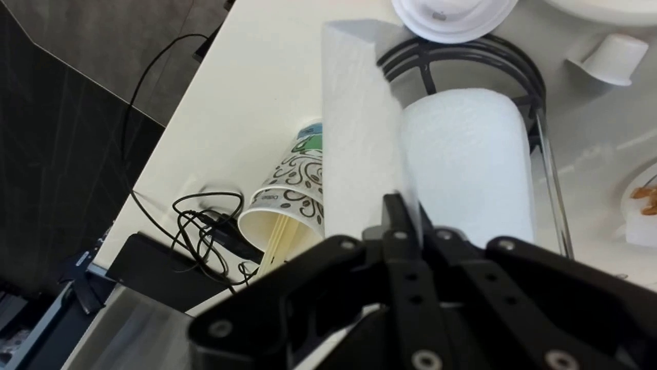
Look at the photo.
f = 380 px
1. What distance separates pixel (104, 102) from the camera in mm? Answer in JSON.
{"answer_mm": 1947}
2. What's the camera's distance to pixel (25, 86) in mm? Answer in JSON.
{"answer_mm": 2008}
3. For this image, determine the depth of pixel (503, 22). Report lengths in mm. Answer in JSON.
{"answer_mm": 296}
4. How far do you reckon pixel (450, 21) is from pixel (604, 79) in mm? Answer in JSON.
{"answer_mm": 120}
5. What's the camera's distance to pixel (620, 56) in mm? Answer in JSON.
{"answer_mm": 271}
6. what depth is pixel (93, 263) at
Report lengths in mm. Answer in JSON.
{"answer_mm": 1007}
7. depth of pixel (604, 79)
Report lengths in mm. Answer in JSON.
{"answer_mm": 276}
